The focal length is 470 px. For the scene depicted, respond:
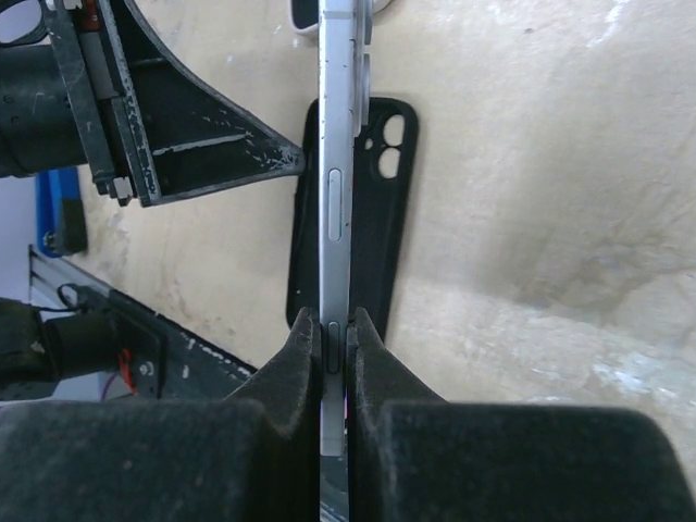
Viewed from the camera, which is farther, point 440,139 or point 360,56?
point 440,139

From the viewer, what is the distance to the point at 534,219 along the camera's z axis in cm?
21.5

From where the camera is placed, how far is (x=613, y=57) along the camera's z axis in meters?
0.190

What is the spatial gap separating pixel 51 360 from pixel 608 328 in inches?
17.63

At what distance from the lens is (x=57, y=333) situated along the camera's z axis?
0.440m

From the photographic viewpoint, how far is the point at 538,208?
213mm

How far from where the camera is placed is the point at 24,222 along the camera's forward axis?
66.2 cm

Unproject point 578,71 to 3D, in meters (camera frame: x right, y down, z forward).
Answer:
(0.096, -0.079, 0.199)

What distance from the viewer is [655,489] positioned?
0.102ft

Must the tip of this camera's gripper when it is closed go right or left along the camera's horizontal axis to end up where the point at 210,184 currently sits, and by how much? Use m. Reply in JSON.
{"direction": "left", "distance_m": 0.067}

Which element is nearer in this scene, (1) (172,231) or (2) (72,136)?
(2) (72,136)

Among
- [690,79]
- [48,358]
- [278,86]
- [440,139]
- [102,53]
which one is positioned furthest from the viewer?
[48,358]

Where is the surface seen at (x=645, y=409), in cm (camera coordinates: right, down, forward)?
(12.1, 6.0, 19.1)

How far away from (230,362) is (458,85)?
0.265m

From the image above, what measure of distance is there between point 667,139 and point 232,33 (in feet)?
0.954

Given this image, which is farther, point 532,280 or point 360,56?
point 532,280

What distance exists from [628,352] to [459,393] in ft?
0.273

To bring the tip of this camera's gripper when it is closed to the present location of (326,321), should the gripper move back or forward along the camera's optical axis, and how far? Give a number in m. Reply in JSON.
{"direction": "back", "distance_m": 0.030}

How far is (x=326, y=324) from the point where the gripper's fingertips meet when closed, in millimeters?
30

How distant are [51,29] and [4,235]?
1.914 feet

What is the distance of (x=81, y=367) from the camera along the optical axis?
45.1 centimetres

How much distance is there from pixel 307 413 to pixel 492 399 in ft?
0.620

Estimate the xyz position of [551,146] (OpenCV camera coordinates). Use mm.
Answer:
(89, -50, 208)

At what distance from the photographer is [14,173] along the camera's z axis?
0.217m

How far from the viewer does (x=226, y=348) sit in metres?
0.382

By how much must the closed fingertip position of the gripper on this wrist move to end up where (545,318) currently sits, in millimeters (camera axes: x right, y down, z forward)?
(93, 8, 65)

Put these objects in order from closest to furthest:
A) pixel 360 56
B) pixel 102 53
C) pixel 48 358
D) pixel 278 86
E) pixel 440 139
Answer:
pixel 360 56
pixel 102 53
pixel 440 139
pixel 278 86
pixel 48 358
